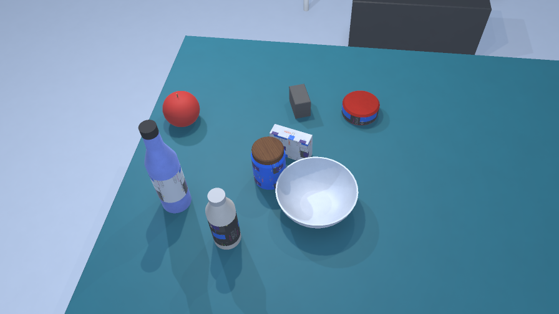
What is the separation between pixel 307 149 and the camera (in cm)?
95.3

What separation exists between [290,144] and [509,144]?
0.481m

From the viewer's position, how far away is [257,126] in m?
1.065

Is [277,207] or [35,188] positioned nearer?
[277,207]

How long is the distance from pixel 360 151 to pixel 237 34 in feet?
4.984

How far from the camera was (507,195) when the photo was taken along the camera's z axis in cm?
92.6

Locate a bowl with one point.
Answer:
(316, 192)

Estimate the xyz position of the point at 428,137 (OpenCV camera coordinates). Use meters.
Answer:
(0.333, -0.042, 1.025)

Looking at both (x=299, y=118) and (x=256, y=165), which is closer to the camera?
(x=256, y=165)

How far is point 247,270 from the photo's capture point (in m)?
0.849

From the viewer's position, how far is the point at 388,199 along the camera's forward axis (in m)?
0.931

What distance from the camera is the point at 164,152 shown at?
80.6 cm

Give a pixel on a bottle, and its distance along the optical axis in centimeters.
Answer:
[223,219], 79.2 centimeters

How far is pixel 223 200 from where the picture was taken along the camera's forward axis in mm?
770

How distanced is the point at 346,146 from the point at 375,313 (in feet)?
1.222

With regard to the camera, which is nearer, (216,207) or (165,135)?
(216,207)

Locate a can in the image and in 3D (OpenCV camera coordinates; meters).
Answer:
[360, 108], at (0.183, -0.111, 1.040)

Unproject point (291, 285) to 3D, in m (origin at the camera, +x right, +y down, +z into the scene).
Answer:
(0.022, 0.232, 0.827)

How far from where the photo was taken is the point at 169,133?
1062 millimetres

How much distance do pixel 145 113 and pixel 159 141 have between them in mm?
1309
